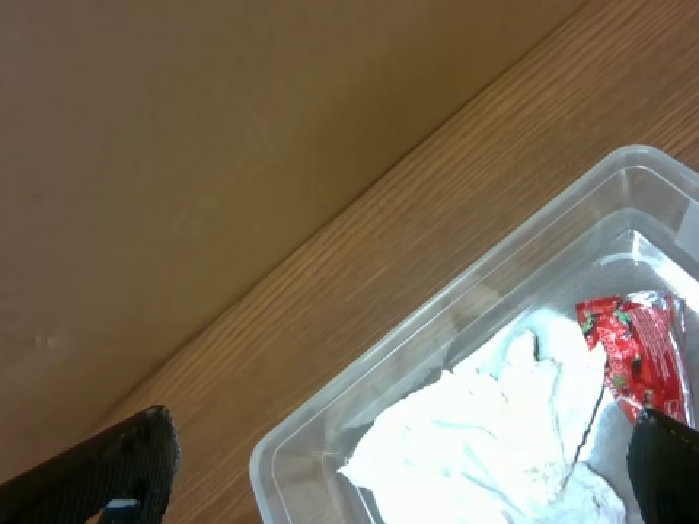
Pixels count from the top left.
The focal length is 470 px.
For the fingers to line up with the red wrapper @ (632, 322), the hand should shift 152mm right.
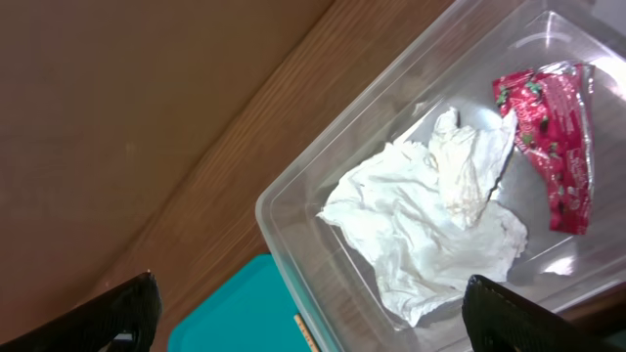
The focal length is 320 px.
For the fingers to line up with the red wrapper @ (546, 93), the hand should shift 188mm right.
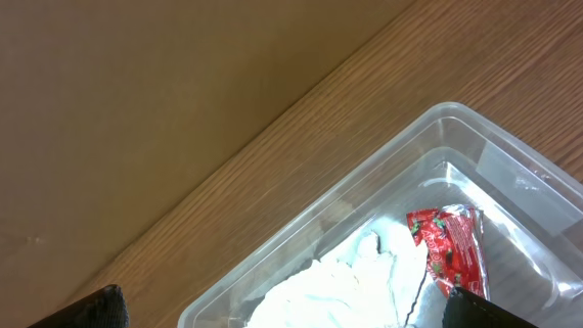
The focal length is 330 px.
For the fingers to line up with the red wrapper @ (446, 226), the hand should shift 151mm right.
